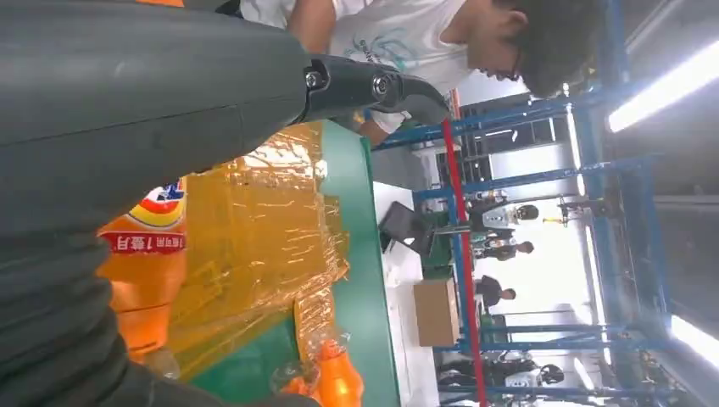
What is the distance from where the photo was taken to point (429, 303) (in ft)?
4.041

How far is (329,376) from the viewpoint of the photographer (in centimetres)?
46.9

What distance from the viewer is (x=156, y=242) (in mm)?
227

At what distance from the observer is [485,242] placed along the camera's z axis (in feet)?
12.178

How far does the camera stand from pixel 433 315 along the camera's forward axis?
121.8 cm

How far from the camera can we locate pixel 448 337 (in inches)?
46.93
